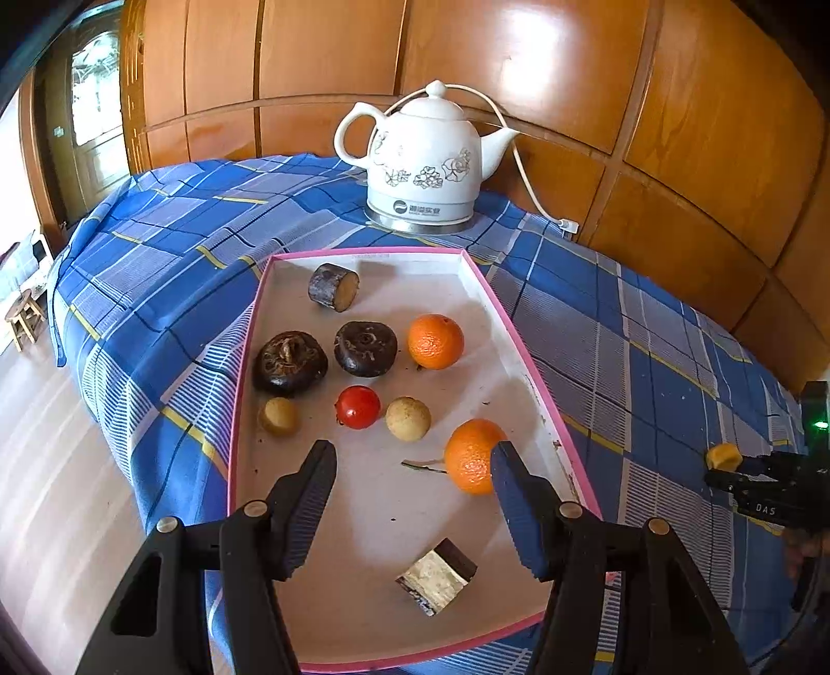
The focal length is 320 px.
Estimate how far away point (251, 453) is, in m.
0.166
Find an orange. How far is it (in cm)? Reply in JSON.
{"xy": [470, 457], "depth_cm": 15.1}
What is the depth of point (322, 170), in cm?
52.1
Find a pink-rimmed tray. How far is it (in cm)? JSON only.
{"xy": [524, 359], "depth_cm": 21.1}
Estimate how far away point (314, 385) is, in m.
0.207
